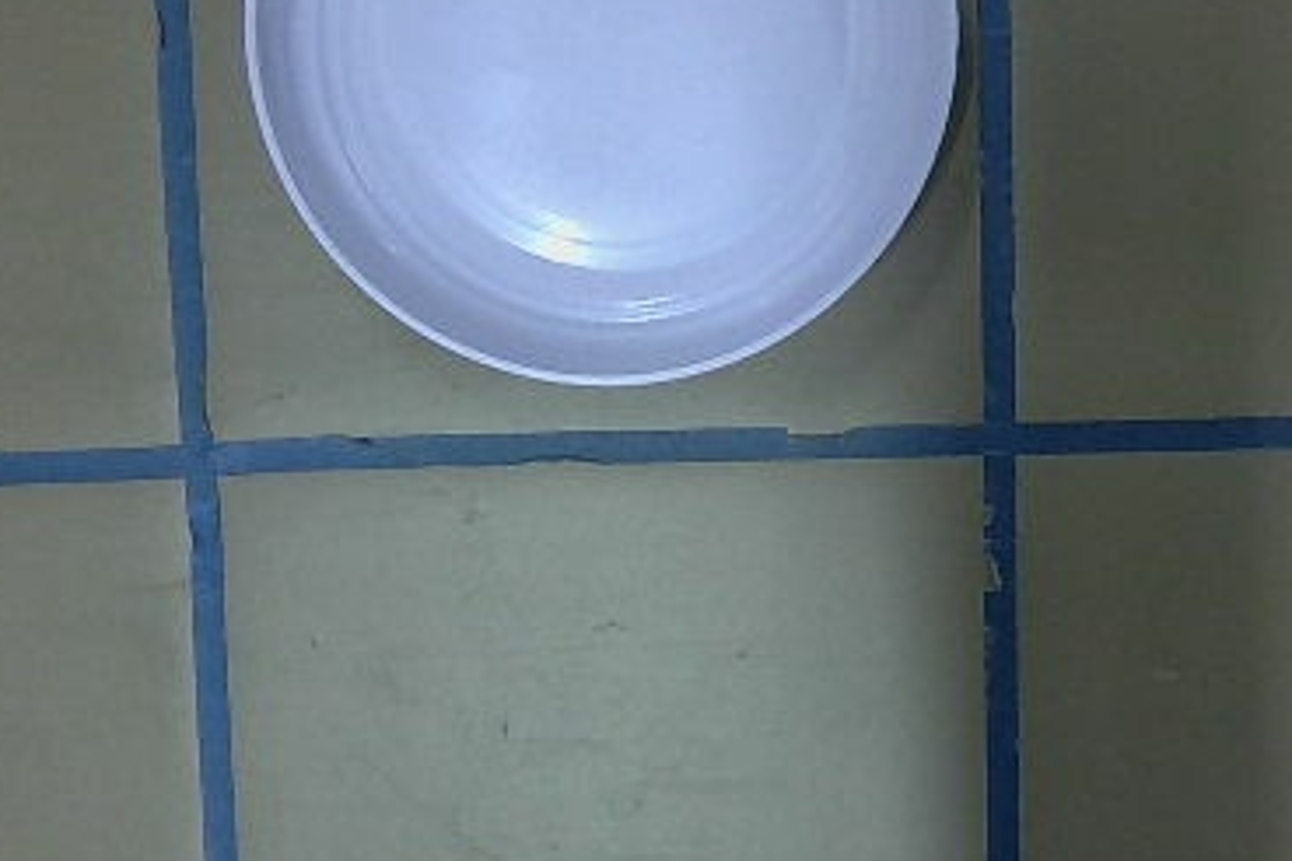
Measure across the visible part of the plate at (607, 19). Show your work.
True size ≈ 20.3 cm
Edges: (246, 26), (957, 26)
Apparent size = 957 − 246 = 711 px
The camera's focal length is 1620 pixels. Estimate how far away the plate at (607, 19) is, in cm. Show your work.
Depth = focal length × true size / apparent size = 1620 × 20.3 / 711 = 46.3 cm
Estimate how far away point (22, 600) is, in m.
0.50
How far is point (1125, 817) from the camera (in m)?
0.50
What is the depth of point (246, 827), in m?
0.51
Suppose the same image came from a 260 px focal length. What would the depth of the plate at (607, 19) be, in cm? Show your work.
Depth = focal length × true size / apparent size = 260 × 20.3 / 711 = 7.4 cm
